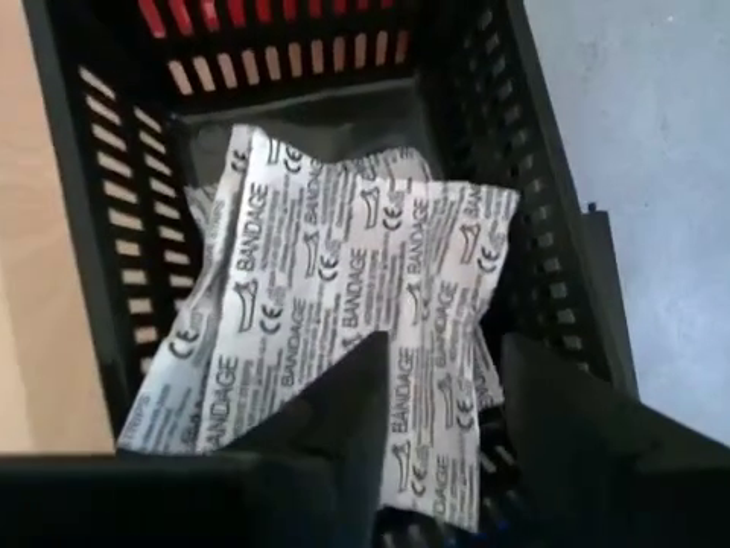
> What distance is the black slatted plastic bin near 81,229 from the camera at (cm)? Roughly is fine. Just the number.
11
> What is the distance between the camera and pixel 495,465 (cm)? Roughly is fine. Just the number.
14
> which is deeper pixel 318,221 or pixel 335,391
pixel 318,221
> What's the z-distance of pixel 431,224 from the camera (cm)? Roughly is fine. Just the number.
15
